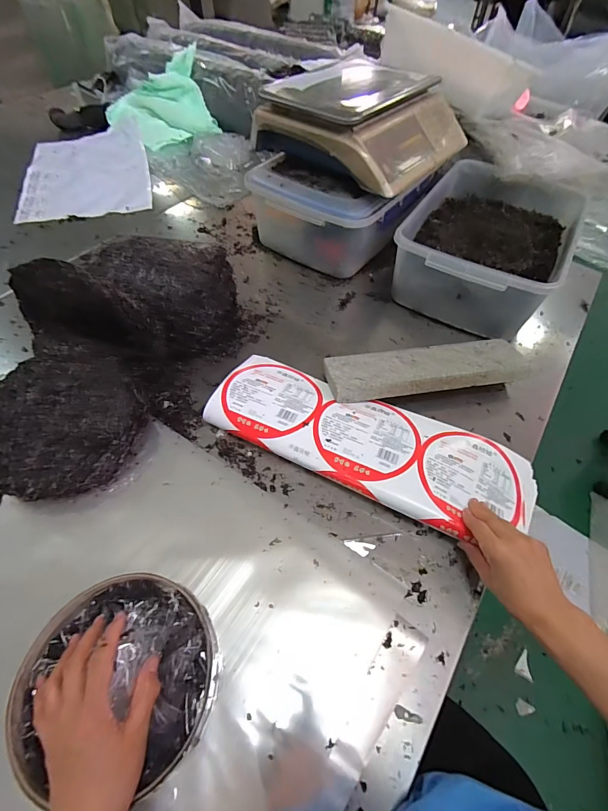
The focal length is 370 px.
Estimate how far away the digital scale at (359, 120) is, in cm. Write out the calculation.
Endpoints: (260, 96), (467, 145)
Physical size ≈ 43.2 cm
Size in pixels = √((467 − 260)² + (145 − 96)²) = 213 px
Depth = focal length × physical size ÷ size in pixels = 370 × 43.2 ÷ 213 = 75.0 cm
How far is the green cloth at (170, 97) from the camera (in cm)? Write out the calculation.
Endpoints: (106, 118), (201, 90)
Physical size ≈ 30.1 cm
Size in pixels = √((201 − 106)² + (118 − 90)²) = 99 px
Depth = focal length × physical size ÷ size in pixels = 370 × 30.1 ÷ 99 = 112.5 cm
